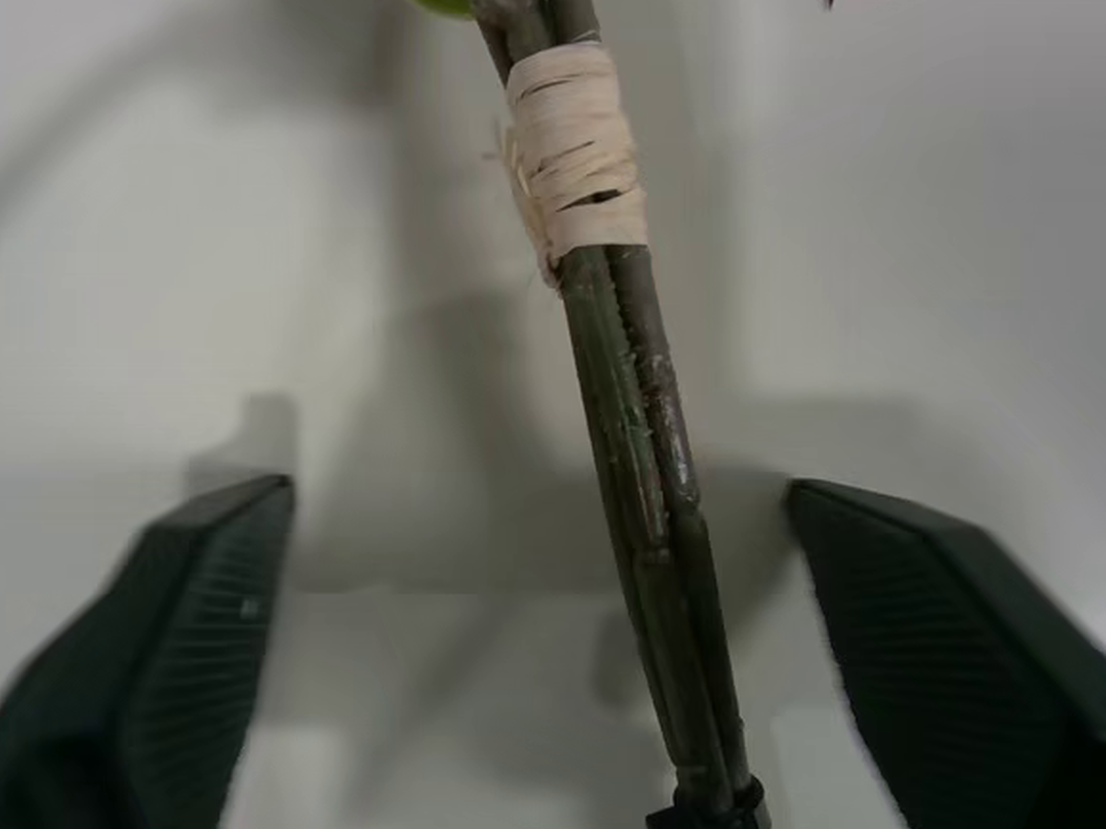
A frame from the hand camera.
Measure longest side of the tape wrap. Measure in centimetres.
About 2.2 centimetres
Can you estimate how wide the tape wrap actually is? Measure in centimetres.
About 1.5 centimetres
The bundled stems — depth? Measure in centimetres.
About 8.5 centimetres
